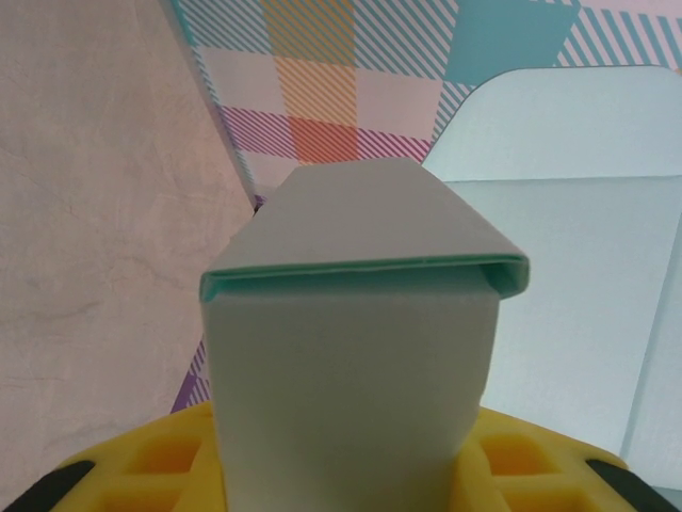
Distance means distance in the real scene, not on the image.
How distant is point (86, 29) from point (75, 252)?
0.552 ft

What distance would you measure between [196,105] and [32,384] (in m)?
0.310

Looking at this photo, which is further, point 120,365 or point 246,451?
point 120,365

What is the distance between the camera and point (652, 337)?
0.178 metres

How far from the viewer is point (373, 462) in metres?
0.065

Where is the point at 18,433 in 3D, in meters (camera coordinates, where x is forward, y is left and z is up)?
(0.325, 0.248, -0.138)

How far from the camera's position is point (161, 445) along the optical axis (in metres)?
0.070

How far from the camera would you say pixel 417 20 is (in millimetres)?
354

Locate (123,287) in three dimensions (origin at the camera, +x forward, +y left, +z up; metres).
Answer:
(0.407, 0.207, -0.029)

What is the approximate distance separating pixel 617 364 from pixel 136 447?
0.635 feet

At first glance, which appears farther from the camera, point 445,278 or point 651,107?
point 651,107

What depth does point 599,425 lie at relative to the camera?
186mm

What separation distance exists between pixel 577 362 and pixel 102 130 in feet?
1.191

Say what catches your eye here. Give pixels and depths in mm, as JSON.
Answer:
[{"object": "paper box", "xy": [352, 372], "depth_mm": 60}]

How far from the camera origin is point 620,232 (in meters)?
0.173

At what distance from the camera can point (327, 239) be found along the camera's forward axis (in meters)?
0.065

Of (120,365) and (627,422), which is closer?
(627,422)

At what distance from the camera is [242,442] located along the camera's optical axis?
6.2 centimetres
